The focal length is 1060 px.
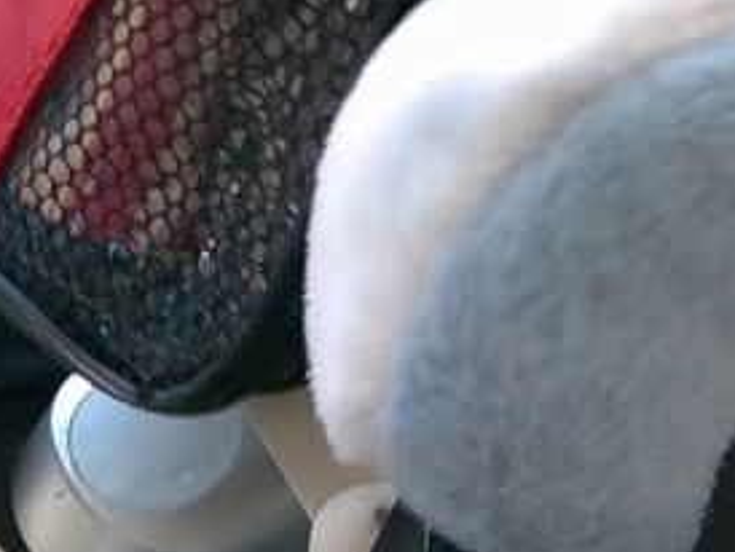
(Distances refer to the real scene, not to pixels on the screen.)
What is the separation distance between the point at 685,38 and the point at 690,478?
1.49 inches

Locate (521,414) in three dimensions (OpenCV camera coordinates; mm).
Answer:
(13, 12, 88)

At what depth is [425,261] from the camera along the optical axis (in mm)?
91

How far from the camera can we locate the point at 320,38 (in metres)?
0.139

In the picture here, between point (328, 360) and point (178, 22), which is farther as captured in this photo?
point (178, 22)

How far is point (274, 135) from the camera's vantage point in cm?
14.2

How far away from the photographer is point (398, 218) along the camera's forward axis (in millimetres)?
93

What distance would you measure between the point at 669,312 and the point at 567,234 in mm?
12

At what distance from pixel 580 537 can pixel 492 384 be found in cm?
1.6

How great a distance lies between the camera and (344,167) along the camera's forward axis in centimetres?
9.9

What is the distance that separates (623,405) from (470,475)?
14 mm

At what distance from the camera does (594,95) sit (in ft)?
0.286

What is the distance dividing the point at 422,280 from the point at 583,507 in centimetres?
2.4

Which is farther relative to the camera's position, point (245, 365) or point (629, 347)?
point (245, 365)

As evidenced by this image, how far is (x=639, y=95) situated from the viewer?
86mm

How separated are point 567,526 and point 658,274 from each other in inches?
0.90

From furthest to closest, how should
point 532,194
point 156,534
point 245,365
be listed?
point 156,534 > point 245,365 > point 532,194

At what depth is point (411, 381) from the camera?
0.301 ft

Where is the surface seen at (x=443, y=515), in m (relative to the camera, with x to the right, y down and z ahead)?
(0.007, 0.021, 0.091)

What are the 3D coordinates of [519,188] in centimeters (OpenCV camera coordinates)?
(1.2, -0.7, 8.7)

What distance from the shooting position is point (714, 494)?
0.095 meters

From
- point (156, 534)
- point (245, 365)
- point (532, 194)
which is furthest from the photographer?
point (156, 534)

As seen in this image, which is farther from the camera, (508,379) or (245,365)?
(245,365)
